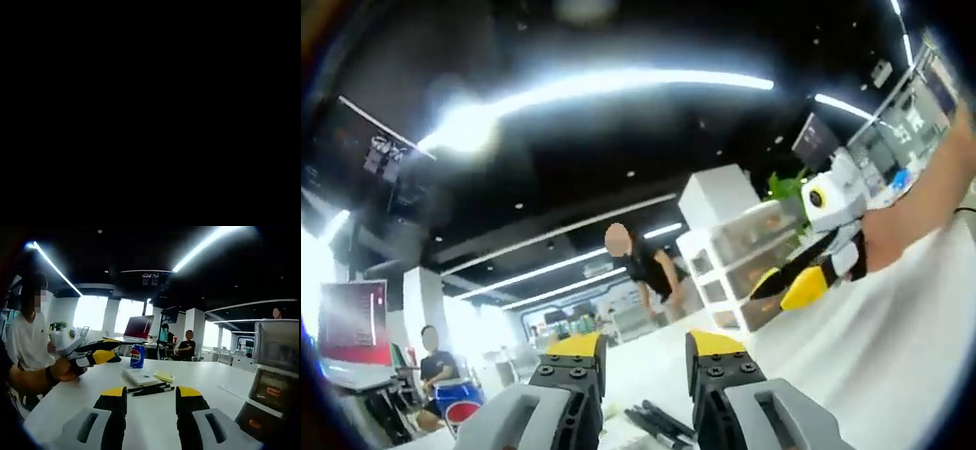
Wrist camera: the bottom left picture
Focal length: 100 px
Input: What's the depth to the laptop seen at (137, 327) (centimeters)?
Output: 90.7
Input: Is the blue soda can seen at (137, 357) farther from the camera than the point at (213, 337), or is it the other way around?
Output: point at (213, 337)
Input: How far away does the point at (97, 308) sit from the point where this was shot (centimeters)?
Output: 384.9
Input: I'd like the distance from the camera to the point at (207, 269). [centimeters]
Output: 167.2
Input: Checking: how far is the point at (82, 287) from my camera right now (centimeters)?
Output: 301.3
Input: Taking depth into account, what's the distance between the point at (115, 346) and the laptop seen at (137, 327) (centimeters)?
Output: 68.4
